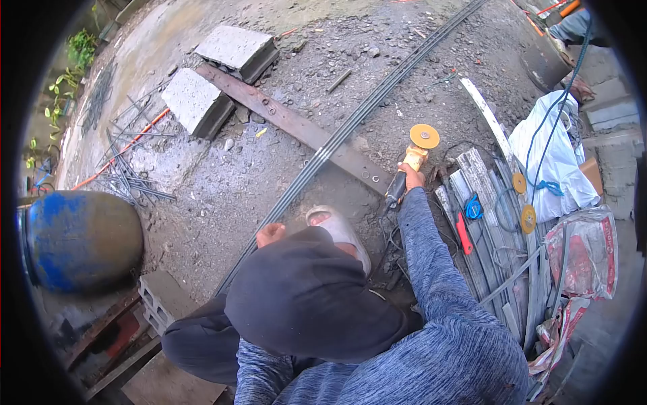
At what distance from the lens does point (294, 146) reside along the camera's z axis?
0.721 meters

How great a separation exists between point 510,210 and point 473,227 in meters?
0.198

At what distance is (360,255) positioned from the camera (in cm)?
64.4

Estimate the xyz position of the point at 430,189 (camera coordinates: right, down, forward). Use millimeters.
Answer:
(347, -50, 688)

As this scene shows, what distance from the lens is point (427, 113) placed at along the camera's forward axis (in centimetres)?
69.5

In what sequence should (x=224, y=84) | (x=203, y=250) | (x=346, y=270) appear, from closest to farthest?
1. (x=346, y=270)
2. (x=224, y=84)
3. (x=203, y=250)

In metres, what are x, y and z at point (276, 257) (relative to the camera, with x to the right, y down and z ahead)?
(-0.054, 0.050, 0.183)

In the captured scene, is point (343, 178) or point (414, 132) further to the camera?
point (343, 178)

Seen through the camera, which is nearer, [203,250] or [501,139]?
[501,139]

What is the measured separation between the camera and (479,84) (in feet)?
2.122

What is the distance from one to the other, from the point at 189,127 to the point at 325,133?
50.3 cm

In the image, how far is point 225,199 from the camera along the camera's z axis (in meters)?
0.735

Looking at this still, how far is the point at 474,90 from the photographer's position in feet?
1.887

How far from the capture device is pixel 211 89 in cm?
57.0

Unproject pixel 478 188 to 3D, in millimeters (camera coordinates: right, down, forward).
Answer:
(503, -53, 596)

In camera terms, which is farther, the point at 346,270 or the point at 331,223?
the point at 331,223

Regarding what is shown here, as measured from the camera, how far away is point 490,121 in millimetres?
557

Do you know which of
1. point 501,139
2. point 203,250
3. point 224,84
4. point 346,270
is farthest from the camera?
point 203,250

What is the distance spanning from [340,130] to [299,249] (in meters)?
0.529

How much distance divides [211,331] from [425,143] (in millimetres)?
747

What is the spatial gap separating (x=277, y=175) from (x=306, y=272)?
0.604m

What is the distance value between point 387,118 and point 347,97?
167 mm

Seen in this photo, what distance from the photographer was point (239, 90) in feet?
2.146
